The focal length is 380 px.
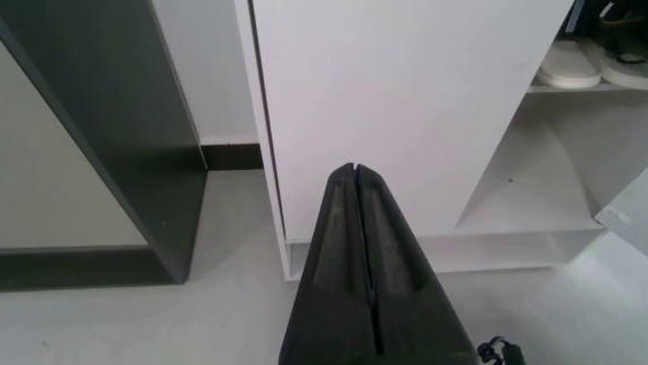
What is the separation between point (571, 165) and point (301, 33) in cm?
50.4

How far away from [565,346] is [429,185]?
1.194 ft

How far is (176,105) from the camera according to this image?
1.876ft

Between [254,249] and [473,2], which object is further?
[254,249]

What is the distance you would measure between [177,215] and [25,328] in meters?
0.278

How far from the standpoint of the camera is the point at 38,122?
0.321 meters

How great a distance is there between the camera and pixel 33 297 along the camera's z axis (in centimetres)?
57.0

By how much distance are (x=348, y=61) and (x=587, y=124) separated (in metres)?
0.440

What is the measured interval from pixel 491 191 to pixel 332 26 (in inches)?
15.19

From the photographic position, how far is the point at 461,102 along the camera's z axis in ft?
1.108

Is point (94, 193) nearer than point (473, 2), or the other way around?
point (473, 2)

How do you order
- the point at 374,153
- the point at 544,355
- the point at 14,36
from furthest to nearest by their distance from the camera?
the point at 544,355 → the point at 374,153 → the point at 14,36

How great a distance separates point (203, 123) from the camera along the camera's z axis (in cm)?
65.2

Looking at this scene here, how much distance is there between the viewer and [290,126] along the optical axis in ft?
1.125

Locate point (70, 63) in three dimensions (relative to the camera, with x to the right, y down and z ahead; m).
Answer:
(-0.217, -0.102, 0.321)

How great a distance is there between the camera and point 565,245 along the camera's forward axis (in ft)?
1.915

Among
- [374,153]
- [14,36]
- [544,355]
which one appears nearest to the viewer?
[14,36]

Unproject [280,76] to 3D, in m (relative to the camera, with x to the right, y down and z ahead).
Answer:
(-0.035, -0.084, 0.301)

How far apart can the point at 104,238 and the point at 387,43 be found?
41.1cm

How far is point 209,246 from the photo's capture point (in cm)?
63.3

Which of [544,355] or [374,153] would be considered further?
[544,355]

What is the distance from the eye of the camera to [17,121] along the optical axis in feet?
1.049

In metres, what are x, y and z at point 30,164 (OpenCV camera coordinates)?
(-0.285, -0.017, 0.361)
